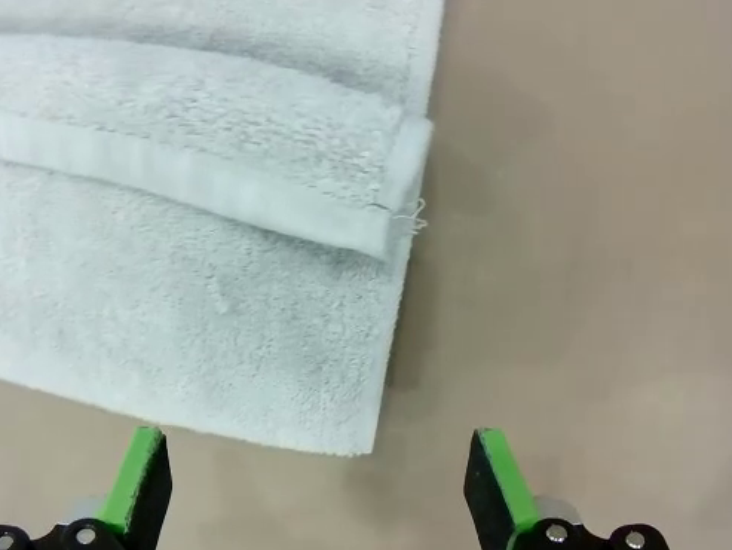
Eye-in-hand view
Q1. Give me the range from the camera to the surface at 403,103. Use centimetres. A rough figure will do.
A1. Its depth is about 15 centimetres.

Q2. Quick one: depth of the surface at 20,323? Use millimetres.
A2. 175 millimetres.

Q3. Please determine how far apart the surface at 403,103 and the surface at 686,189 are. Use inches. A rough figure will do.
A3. Roughly 4 inches in a straight line.

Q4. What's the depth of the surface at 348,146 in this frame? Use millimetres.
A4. The depth is 138 millimetres.

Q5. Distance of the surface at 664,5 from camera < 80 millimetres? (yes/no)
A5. no

